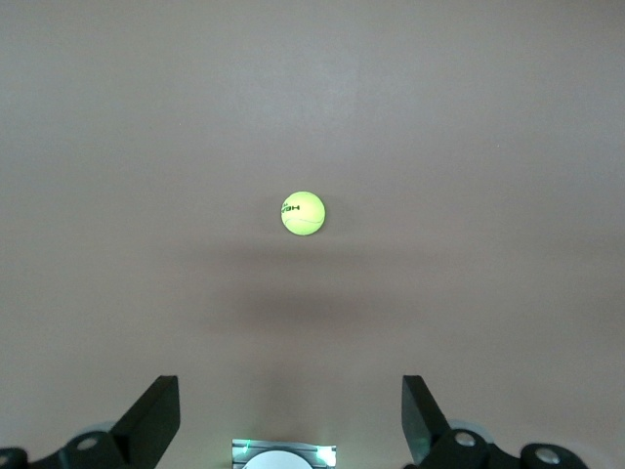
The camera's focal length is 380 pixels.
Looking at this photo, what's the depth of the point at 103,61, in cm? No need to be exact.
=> 56 cm
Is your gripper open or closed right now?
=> It's open.
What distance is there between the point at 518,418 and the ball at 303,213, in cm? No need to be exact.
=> 54 cm
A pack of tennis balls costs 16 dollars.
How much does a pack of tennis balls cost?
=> 16 dollars.
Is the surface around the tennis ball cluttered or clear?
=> It's clear.
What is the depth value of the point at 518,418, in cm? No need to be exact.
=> 67 cm
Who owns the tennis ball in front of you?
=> I can't tell from the photo.
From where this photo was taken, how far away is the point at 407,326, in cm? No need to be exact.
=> 64 cm
